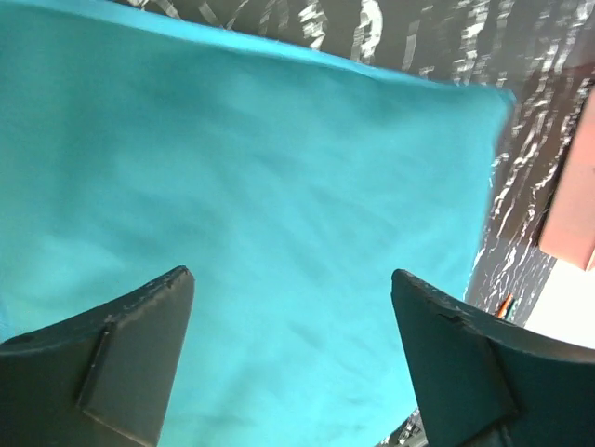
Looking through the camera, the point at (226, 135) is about 22.2 centimetres away.
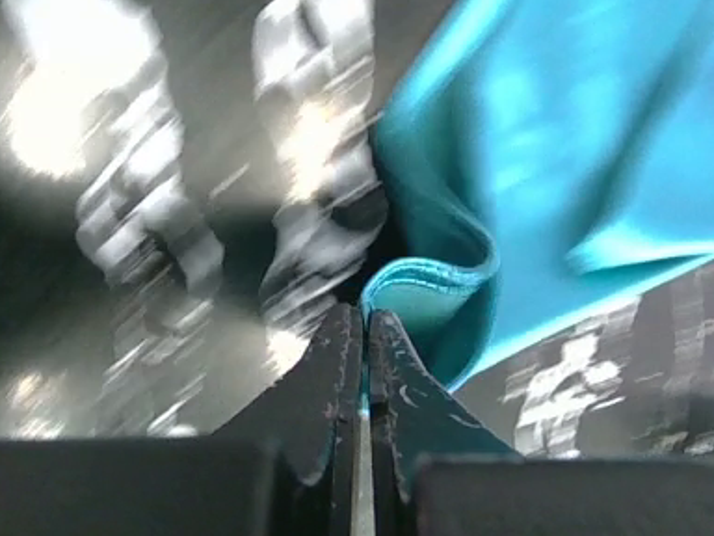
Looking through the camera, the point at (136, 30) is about 15.3 centimetres away.
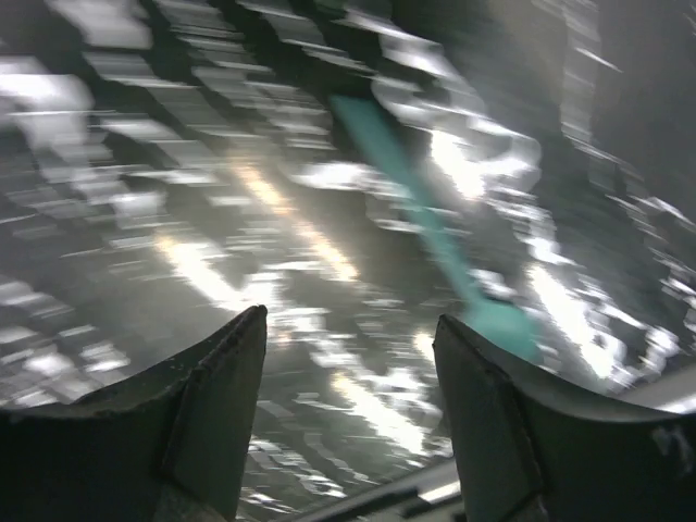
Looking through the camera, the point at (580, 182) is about 19.9 centimetres away.
